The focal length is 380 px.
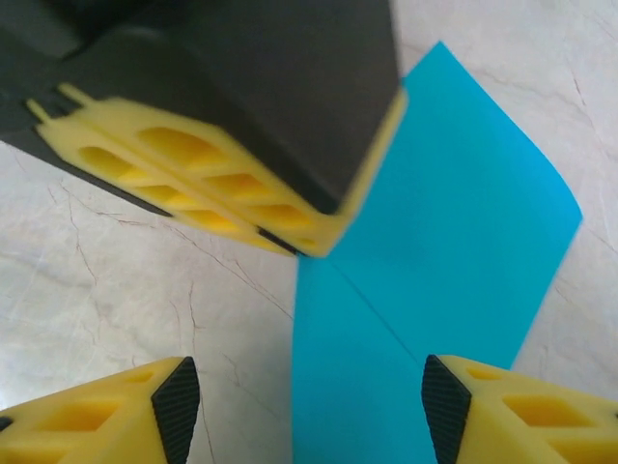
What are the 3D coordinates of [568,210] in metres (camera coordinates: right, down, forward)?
(0.119, -0.010, 0.169)

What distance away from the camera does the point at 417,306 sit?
0.143 meters

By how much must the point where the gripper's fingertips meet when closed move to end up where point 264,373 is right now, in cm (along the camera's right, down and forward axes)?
(-1.5, 1.3, 3.6)

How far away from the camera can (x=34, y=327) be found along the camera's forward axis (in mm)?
124

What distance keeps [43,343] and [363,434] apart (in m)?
0.110

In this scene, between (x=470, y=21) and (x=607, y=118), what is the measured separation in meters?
0.087

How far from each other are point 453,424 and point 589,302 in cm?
11.8

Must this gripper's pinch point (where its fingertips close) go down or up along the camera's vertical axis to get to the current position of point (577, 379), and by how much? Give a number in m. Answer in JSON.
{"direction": "down", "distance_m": 0.020}

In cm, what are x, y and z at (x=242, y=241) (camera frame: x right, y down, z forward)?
(-1.5, 0.2, 9.0)

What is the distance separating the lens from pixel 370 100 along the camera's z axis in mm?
63

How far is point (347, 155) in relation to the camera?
0.187 ft

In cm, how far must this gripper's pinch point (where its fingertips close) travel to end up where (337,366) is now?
4.2

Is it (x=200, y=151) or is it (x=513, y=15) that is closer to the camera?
(x=200, y=151)

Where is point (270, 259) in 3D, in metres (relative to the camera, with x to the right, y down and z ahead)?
(-0.013, 0.010, 0.143)

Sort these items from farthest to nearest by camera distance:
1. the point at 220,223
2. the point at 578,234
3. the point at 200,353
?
the point at 578,234
the point at 200,353
the point at 220,223

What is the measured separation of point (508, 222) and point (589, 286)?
0.137 ft

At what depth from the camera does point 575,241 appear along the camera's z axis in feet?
0.539

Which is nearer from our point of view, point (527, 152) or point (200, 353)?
point (200, 353)

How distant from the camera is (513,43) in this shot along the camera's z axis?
0.204 meters

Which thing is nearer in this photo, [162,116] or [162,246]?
[162,116]

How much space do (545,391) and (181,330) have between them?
10.6cm

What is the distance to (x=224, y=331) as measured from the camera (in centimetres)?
13.2

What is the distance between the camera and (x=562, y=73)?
20.1 cm

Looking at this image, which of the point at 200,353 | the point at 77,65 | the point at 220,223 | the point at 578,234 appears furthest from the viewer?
the point at 578,234

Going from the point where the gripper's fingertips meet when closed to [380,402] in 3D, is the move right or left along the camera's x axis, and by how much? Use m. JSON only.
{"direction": "right", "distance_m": 0.025}

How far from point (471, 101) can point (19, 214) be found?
0.654ft

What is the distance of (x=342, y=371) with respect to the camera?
132 mm
